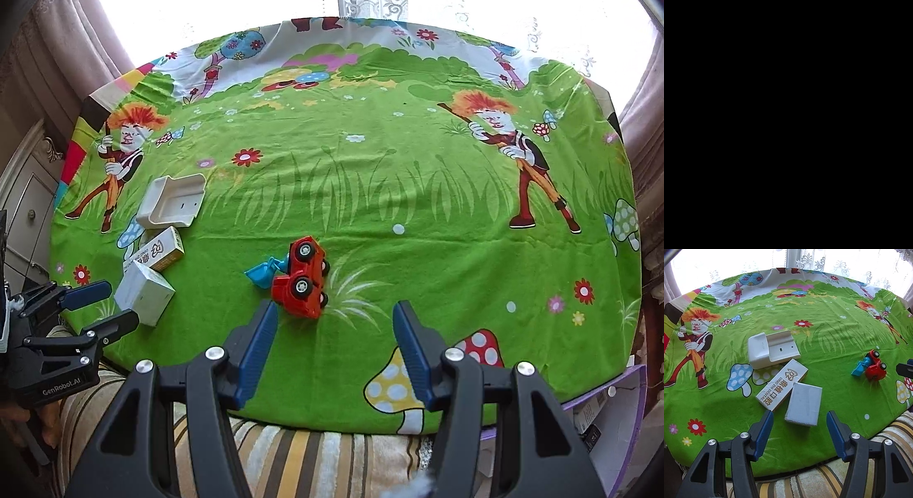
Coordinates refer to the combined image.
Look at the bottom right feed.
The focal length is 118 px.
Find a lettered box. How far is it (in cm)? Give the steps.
Position in the image: (782, 385)
Edge pixels: (762, 405), (801, 364)
Span in the image = sqrt((801 - 762)^2 + (405 - 364)^2) = 57 px
Physical span: about 8.0 cm
Distance from the camera = focal length * physical span / span in the image = 118 * 8.0 / 57 = 16.6 cm
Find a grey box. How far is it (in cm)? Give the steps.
Position in the image: (804, 403)
Edge pixels: (800, 424), (808, 384)
Span in the image = sqrt((808 - 800)^2 + (424 - 384)^2) = 41 px
Physical span: about 4.5 cm
Distance from the camera = focal length * physical span / span in the image = 118 * 4.5 / 41 = 13.0 cm
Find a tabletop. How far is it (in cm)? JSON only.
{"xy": [830, 340], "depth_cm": 22.8}
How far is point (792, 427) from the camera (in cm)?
15.2
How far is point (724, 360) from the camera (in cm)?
18.8
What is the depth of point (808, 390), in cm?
13.2
